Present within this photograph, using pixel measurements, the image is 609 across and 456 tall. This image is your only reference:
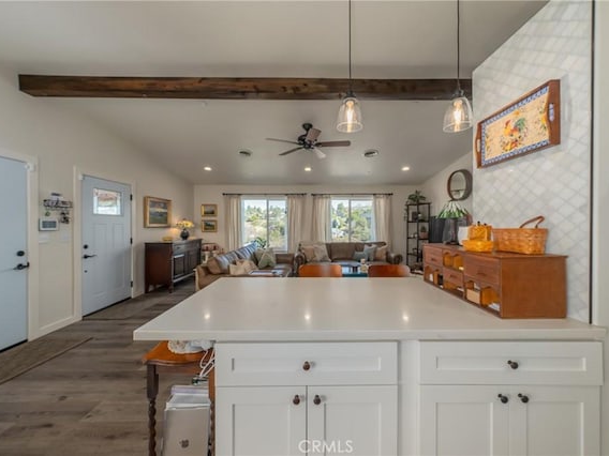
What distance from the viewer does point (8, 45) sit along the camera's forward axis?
7.95ft

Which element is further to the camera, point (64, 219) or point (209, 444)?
point (64, 219)

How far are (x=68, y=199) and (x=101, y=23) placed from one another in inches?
93.6

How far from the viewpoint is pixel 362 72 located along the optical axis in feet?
9.08

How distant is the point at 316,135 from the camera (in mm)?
3536

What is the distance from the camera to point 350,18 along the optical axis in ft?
6.17

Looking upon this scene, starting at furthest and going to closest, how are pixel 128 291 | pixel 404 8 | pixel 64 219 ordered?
pixel 128 291 → pixel 64 219 → pixel 404 8

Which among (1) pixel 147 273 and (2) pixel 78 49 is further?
(1) pixel 147 273

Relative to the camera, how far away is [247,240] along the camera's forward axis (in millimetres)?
7262

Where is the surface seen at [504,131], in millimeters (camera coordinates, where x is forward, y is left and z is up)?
(1348, -1097, 532)

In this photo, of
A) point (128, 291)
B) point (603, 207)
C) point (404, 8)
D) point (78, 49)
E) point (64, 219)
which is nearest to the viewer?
point (603, 207)

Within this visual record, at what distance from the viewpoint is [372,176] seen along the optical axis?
6.23 m

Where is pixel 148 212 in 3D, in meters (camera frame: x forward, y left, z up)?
(5.14, 3.08, 0.31)

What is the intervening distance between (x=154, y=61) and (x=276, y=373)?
124 inches

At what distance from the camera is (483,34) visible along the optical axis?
6.76ft

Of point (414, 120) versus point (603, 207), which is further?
point (414, 120)

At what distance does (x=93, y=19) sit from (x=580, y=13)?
3.10m

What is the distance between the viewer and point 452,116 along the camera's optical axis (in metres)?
1.50

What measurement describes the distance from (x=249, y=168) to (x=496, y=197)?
17.0 ft

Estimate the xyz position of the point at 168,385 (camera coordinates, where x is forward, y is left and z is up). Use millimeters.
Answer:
(2150, 1123, -1315)

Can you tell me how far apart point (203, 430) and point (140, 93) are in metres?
3.39

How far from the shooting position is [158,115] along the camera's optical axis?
152 inches

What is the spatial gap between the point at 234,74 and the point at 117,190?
2949 millimetres
